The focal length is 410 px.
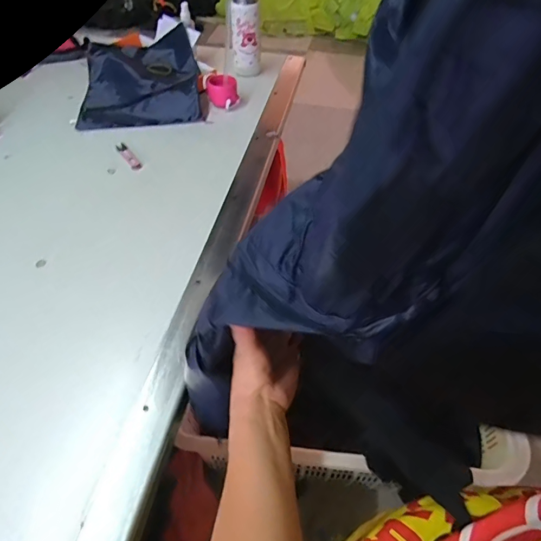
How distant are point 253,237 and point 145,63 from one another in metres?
0.88

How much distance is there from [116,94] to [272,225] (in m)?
0.78

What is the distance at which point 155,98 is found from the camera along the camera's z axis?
91.3cm

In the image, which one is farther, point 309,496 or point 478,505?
point 309,496

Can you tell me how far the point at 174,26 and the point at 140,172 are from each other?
480 mm

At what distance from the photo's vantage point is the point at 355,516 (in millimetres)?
1158

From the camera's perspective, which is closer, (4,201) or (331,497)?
(4,201)

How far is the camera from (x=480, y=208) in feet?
0.76

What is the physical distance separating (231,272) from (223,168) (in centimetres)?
46.7

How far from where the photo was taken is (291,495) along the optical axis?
1.119 ft

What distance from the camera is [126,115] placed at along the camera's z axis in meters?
0.91

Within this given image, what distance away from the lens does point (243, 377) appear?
0.40m

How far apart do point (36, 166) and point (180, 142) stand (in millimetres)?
285

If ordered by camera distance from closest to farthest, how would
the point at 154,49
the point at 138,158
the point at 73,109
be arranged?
the point at 138,158, the point at 73,109, the point at 154,49

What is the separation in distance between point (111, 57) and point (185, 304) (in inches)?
30.26

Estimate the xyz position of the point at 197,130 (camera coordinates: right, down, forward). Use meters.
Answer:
(-0.153, -0.294, 0.868)

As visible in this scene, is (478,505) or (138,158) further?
(138,158)

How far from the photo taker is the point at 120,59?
1012 mm

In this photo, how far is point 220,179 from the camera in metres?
0.77

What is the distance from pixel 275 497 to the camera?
0.33 metres

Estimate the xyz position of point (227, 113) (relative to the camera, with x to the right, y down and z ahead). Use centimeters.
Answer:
(-9.9, -36.1, 94.9)

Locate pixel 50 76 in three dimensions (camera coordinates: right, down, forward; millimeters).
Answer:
(-542, -480, 1021)

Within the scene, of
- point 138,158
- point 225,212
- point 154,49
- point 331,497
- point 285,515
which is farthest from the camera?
point 331,497
